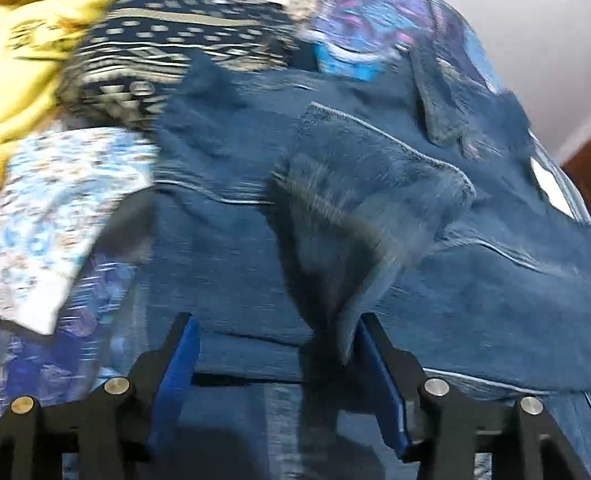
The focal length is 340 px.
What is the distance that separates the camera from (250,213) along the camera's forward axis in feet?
0.58

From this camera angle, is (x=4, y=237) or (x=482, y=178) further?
(x=482, y=178)

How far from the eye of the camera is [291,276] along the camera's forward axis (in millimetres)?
158

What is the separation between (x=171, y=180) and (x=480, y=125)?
11.47 inches

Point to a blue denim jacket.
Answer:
[467, 232]

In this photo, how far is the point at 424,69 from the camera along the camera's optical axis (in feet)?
0.85

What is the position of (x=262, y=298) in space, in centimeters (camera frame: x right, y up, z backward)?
(-1.5, -2.6, -15.1)

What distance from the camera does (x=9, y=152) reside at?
16.9 cm

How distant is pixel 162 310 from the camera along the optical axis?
0.14 metres

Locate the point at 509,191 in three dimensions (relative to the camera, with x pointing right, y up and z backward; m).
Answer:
(0.196, 0.043, -0.263)

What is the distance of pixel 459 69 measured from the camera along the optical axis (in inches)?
19.20

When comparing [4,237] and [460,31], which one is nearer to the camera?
[4,237]

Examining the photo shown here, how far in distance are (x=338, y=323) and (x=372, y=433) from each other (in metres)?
0.05

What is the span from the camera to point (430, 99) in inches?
10.08

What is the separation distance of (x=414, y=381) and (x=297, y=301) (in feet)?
0.26

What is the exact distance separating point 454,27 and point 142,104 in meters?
0.60

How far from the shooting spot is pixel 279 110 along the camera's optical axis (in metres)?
0.23

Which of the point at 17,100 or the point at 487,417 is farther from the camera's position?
the point at 17,100

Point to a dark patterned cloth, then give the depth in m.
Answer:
[142,44], 0.212 m
